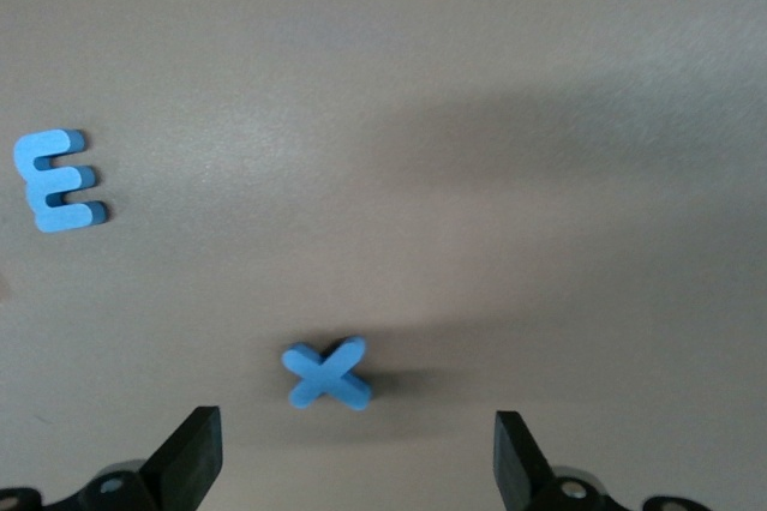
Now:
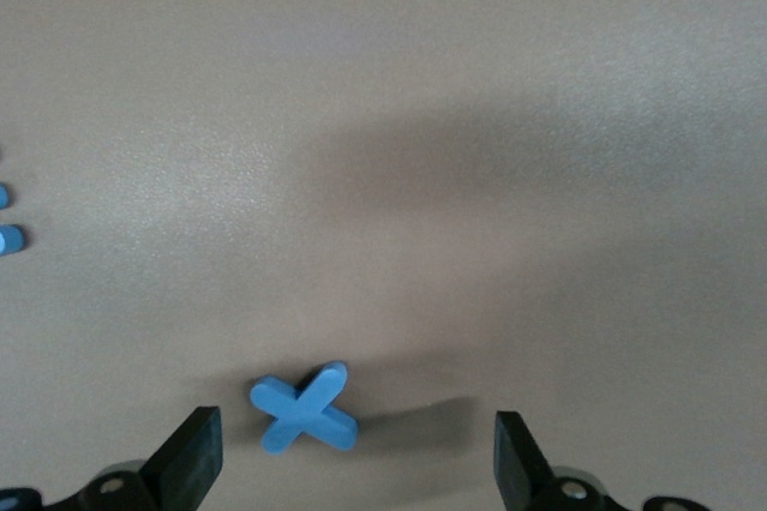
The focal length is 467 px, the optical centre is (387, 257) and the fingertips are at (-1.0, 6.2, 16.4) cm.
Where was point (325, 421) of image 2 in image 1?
[343, 385]
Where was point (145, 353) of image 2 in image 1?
[198, 315]
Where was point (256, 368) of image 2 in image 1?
[289, 336]
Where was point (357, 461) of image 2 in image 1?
[369, 416]
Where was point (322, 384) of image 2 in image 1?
[343, 354]
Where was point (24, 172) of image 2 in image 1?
[109, 157]
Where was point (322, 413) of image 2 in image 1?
[341, 378]
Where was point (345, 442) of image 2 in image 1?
[359, 403]
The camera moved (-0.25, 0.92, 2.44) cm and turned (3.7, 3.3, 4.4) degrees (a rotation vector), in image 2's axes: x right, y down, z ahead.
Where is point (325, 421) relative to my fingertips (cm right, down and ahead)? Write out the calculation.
Match in image 1: (343, 385)
Lens distortion: small
Without the rotation = (343, 385) rotated by (-3.7, -3.3, -4.4) degrees = (326, 423)
Shift in y = 423 - 421 = 2 px, too small to triangulate
Estimated depth: about 15.4 cm
Right of the camera = (x - centre x) * depth / focal length = (325 - 387) * 15.4 / 467 = -2.0 cm
Down from the camera = (y - centre y) * depth / focal length = (421 - 257) * 15.4 / 467 = 5.4 cm
From the fingertips = (right, down, depth) - fingertips = (-2.0, 5.4, 15.4) - (-1.0, 6.2, 16.4) = (-1.0, -0.8, -1.0) cm
If I closed now, would that point be between the fingertips? yes
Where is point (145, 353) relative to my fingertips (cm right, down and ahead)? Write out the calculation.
Match in image 1: (198, 315)
Lens distortion: small
Without the rotation = (198, 315) rotated by (-3.7, -3.3, -4.4) degrees = (170, 364)
Shift in x = 170 - 145 = 25 px
Pixels from centre = 170 - 387 = -217 px
Depth = (focal length * move right - pixels from centre * move ahead) / shift = (467 * (-0.25) - (-217) * 2.44) / 25 = (-116.75 - (-529.48)) / 25 = 412.73 / 25 = 16.5 cm
Right of the camera = (x - centre x) * depth / focal length = (145 - 387) * 16.5 / 467 = -8.6 cm
Down from the camera = (y - centre y) * depth / focal length = (353 - 257) * 16.5 / 467 = 3.4 cm
From the fingertips = (right, down, depth) - fingertips = (-8.6, 3.4, 16.5) - (-1.0, 6.2, 16.4) = (-7.6, -2.8, 0.1) cm
If I closed now, would that point be between the fingertips? no
